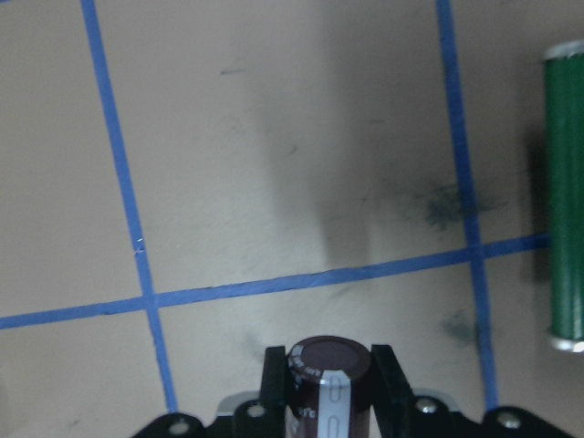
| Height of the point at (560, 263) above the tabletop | 2.1 inches |
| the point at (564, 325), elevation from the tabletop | 2.1 inches |
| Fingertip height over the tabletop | 5.8 inches |
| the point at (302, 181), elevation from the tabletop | 0.0 inches |
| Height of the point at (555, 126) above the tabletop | 2.0 inches |
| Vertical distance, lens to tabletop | 11.8 inches |
